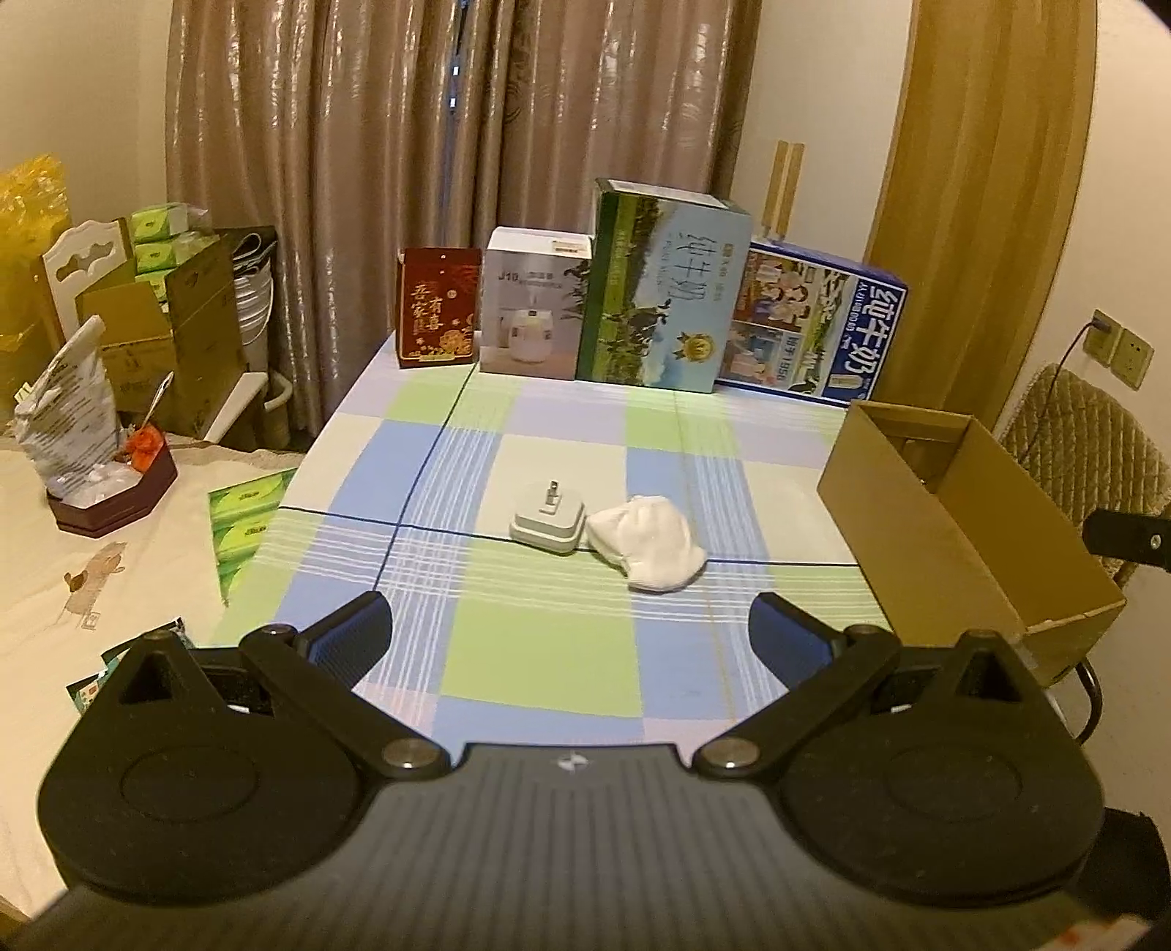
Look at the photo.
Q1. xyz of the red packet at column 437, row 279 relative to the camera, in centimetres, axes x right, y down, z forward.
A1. (-17.4, -23.8, 66.5)

